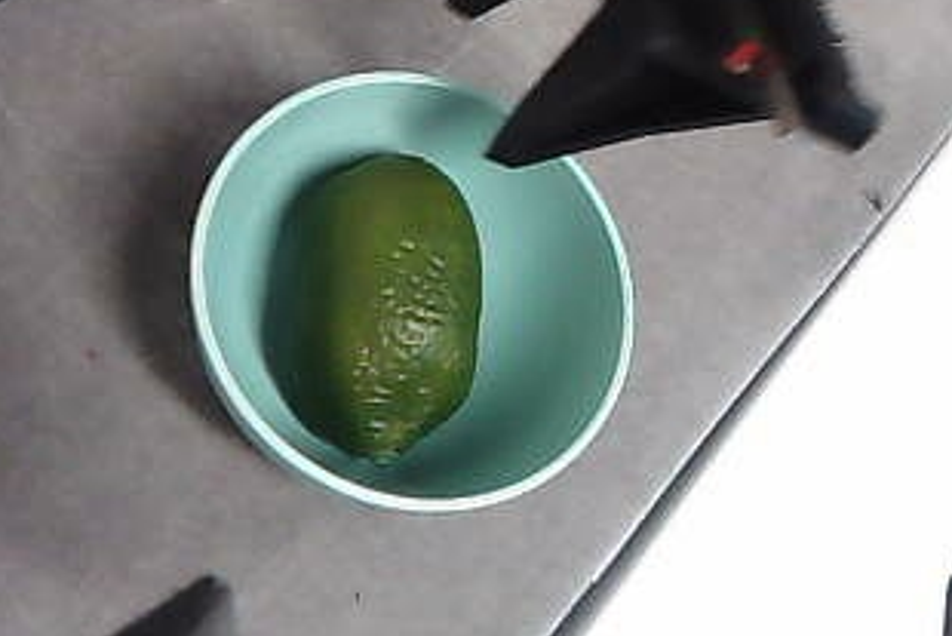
Grasp planning: width of the avocado? Report lengths in centimeters. Format: JSON

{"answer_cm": 5.8}

What's the real length of the avocado, longest dimension? Report lengths in centimeters. Format: JSON

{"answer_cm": 8.4}

From the camera, how far is the bowl? Report lengths in centimeters. Format: JSON

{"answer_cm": 40.8}

